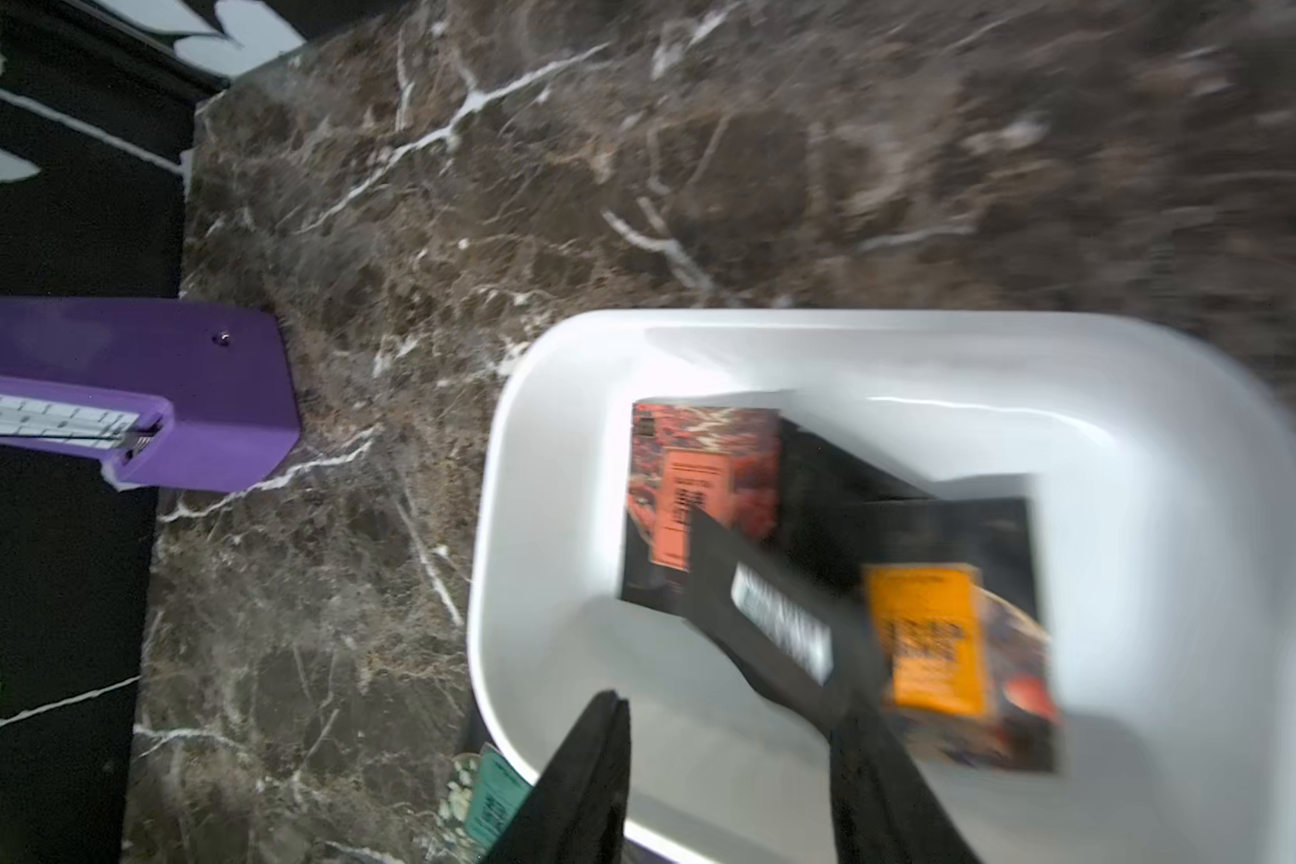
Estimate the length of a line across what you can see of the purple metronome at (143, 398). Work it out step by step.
Physical size ~ 11.3 cm
Endpoints: (143, 487), (145, 299)
Size in pixels = sqrt((145 - 143)**2 + (487 - 299)**2) = 188 px
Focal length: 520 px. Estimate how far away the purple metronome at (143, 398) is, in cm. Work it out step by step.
Depth = focal length * physical size / size in pixels = 520 * 11.3 / 188 = 31.3 cm
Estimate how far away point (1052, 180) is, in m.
0.195
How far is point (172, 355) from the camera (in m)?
0.324
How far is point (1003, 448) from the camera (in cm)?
18.8
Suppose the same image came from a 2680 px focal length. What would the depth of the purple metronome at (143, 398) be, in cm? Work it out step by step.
Depth = focal length * physical size / size in pixels = 2680 * 11.3 / 188 = 161.1 cm
